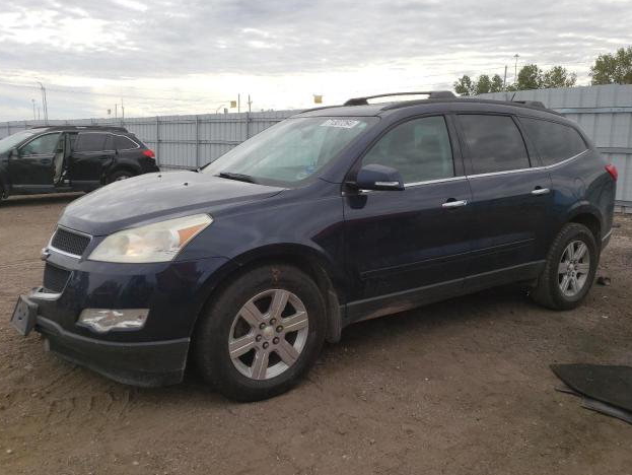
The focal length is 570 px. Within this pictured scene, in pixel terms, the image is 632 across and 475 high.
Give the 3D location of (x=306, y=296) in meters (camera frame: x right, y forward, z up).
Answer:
(-0.05, 3.38, -0.35)

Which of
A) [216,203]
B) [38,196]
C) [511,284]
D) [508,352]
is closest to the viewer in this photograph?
[216,203]

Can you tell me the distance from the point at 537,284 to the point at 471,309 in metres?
0.60

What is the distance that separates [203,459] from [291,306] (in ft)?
3.24

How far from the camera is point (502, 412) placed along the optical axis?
3267mm

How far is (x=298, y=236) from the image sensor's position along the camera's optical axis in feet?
10.9

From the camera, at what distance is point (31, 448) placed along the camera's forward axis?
9.26 ft

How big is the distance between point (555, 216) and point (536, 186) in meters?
0.35

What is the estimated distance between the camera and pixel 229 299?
3.10 meters

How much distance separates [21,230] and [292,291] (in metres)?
7.58

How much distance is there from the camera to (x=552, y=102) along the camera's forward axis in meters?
11.7

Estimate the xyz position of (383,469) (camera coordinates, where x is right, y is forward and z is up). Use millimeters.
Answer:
(321, 2706, -1094)

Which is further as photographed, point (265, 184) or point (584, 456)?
point (265, 184)

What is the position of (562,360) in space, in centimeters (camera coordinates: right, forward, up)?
(174, 404, -87)

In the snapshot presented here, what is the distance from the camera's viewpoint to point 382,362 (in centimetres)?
389

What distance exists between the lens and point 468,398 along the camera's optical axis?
3.42m

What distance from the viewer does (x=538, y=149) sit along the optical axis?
4.82m

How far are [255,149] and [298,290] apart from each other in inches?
60.5

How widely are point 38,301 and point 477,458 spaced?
2481 millimetres

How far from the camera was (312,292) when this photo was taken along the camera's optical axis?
11.2ft

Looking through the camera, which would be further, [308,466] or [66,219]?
[66,219]

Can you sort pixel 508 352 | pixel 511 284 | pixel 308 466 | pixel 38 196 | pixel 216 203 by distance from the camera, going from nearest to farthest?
pixel 308 466, pixel 216 203, pixel 508 352, pixel 511 284, pixel 38 196

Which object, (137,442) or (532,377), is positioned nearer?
(137,442)
